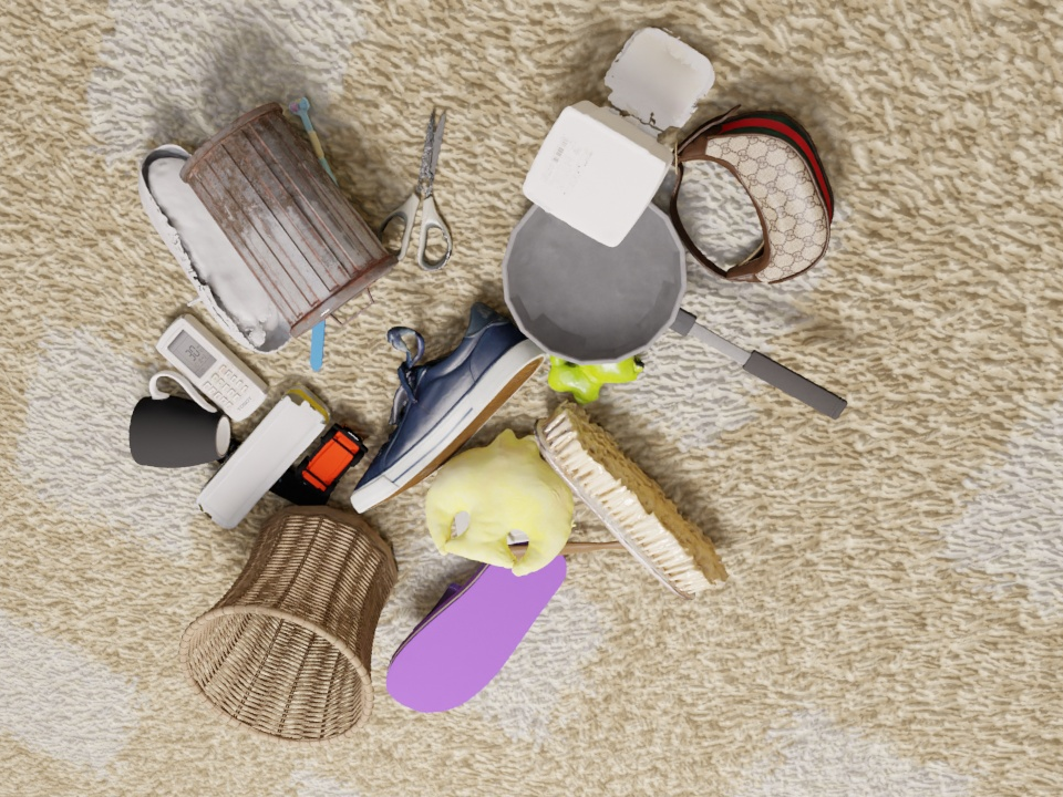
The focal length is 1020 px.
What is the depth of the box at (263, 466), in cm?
120.5
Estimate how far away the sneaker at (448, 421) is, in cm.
110.9
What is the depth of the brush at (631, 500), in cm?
109.9
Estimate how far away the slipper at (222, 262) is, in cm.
108.8
